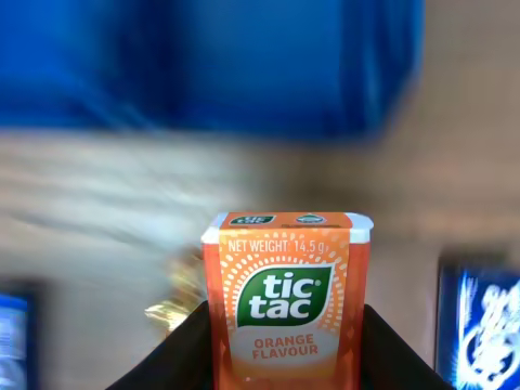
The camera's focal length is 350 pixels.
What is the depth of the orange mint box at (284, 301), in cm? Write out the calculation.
Physical size ≈ 3.5 cm
Edge pixels: (209, 301), (363, 301)
Size in the image = 363 - 209 = 154 px
Distance = focal length × physical size / size in the image = 350 × 3.5 / 154 = 8.0 cm
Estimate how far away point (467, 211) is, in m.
0.202
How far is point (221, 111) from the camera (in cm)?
18.5
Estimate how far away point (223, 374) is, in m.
0.083
